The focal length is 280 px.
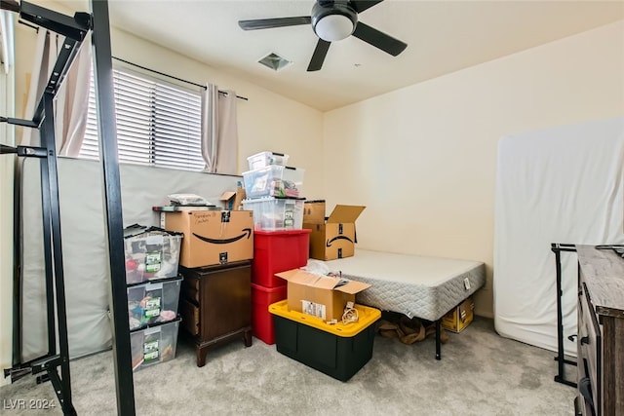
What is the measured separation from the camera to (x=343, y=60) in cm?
280

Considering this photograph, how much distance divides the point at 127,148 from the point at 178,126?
51 centimetres

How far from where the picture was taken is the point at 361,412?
1.49 metres

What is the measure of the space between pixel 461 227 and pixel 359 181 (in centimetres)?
140

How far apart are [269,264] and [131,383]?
1498 mm

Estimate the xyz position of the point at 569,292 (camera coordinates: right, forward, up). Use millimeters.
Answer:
(1915, 2092, -630)

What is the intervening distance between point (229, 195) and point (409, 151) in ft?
7.05

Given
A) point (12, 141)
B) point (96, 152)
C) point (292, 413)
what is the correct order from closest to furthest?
point (292, 413) → point (12, 141) → point (96, 152)

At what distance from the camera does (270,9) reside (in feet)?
6.84

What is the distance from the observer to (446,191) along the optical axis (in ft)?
10.2

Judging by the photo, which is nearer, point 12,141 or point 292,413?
point 292,413

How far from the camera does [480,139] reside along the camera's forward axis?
290cm

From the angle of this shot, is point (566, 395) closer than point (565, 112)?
Yes

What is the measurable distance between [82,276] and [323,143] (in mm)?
3220

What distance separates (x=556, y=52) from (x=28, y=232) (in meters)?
4.34

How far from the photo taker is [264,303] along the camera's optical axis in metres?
2.29

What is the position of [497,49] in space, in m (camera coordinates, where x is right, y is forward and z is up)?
(1.73, 2.62, 1.48)

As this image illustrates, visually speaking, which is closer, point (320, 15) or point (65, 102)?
point (320, 15)

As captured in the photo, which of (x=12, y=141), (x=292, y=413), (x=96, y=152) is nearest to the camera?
(x=292, y=413)

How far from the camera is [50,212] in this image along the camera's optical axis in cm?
143

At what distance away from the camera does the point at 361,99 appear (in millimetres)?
3805

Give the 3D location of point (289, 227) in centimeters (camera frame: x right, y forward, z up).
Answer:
(-20, 246, -17)

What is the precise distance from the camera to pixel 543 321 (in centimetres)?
219
